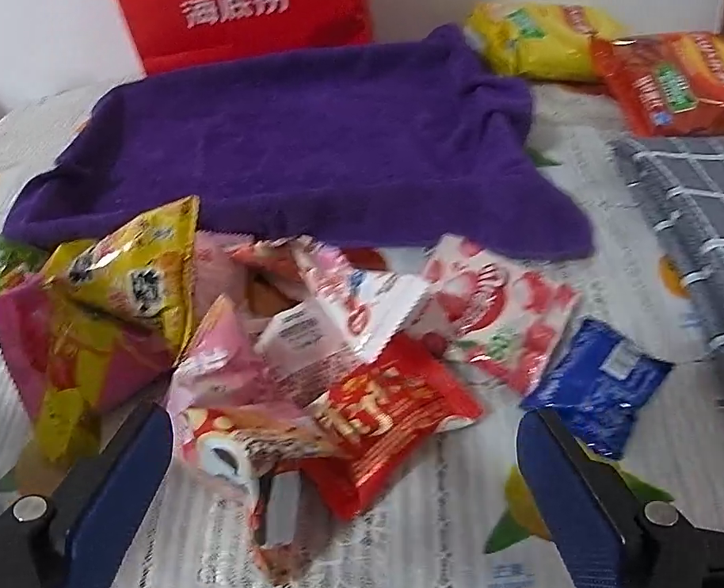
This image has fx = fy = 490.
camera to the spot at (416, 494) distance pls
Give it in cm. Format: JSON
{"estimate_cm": 19.1}

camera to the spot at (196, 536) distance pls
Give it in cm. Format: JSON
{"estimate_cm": 18.2}

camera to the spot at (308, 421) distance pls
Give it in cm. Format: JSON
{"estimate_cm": 17.2}

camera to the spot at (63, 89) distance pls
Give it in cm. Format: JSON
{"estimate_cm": 52.0}

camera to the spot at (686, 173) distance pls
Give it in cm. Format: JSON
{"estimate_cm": 25.8}

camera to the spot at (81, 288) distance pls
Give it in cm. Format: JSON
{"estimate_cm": 19.1}

